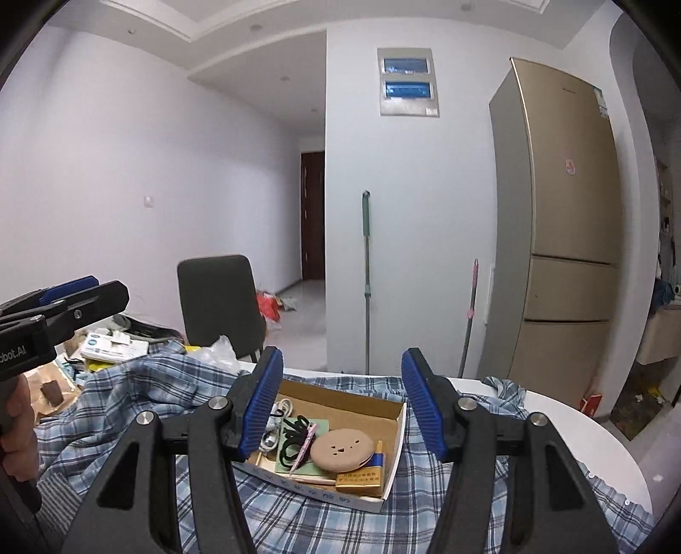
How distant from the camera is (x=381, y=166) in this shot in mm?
1286

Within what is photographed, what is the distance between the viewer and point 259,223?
303.6 centimetres

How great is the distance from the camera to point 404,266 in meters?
1.373

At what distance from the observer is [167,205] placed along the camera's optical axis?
164.1 centimetres

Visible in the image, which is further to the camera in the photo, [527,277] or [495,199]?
[495,199]

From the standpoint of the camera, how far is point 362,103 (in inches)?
47.87

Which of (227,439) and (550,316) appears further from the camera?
(550,316)

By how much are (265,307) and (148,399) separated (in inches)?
86.43

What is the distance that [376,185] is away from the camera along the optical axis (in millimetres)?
1318

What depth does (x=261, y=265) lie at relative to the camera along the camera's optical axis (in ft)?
10.352

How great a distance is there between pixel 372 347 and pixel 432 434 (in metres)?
1.487

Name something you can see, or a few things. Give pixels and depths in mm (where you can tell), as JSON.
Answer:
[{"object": "white round table", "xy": [596, 443]}, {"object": "tan round disc", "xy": [341, 450], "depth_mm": 281}, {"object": "gold-and-blue packet", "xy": [360, 476], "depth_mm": 241}]

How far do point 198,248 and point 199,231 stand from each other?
148 millimetres

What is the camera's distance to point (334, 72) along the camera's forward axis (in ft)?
3.909

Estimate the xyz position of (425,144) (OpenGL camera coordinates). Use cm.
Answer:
(46.0, 74.2, -119.4)

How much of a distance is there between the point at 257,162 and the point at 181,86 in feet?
4.814

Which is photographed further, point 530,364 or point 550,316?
point 530,364

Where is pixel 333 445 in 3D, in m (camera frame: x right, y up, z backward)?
(-0.007, -0.205, -0.290)
